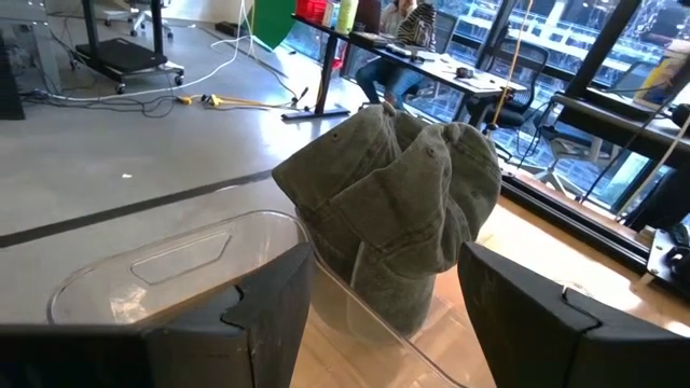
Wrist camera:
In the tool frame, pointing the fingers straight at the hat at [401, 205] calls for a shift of 2.8 cm to the right and 3.6 cm down.
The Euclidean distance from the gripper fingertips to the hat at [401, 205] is 14.5 cm.
